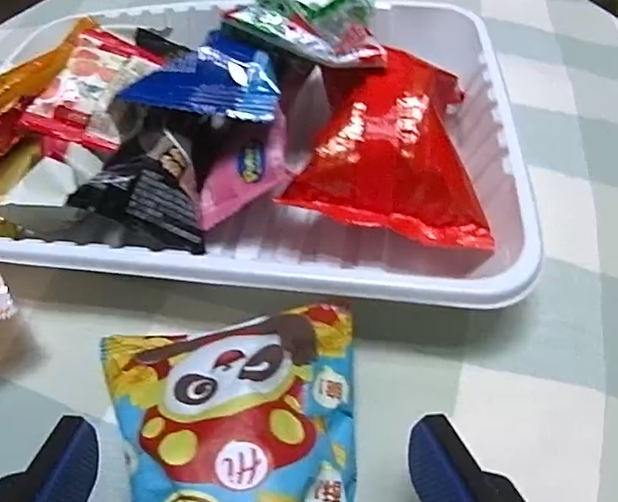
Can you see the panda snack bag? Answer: yes
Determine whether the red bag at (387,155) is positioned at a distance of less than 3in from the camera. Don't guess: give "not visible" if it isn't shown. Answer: no
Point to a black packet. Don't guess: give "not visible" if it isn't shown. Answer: (147,189)
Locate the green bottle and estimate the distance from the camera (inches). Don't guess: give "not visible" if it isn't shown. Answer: not visible
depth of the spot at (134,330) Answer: 7.0in
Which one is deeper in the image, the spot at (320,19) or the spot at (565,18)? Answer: the spot at (565,18)
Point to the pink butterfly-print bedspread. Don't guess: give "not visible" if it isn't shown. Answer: not visible
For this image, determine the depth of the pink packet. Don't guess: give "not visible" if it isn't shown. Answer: 7.6in
